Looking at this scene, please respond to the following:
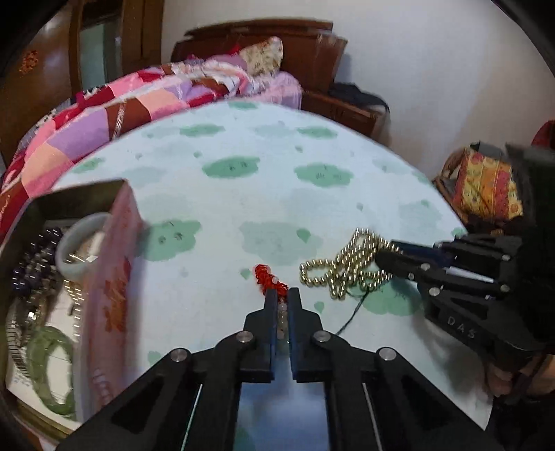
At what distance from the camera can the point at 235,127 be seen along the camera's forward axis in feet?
0.958

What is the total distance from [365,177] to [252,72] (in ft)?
4.563

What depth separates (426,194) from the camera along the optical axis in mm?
236

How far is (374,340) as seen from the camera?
0.400 feet

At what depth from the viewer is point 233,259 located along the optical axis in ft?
0.507

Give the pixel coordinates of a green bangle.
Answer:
[49, 371]

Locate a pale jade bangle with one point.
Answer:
[75,243]

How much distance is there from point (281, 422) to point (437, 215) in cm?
26.7

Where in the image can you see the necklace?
(347,267)

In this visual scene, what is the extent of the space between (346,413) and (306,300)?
98 mm

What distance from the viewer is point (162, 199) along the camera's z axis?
0.610ft

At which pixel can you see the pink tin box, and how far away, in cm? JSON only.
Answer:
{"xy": [114, 278], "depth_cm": 10.5}

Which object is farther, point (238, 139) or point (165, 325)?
point (238, 139)

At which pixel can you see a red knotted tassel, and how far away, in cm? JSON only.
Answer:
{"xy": [269, 278], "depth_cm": 14.1}

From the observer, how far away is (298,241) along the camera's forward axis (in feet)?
0.565

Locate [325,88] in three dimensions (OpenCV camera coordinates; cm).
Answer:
(31.4, -104.4, 118.6)

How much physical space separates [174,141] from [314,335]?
0.996ft

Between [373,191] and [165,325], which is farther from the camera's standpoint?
[373,191]

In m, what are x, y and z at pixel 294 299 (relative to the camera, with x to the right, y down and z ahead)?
(0.008, 0.032, 0.110)

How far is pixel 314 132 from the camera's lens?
1.012 ft

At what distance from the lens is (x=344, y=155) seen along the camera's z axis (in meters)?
0.272

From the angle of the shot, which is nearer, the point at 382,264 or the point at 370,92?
the point at 382,264
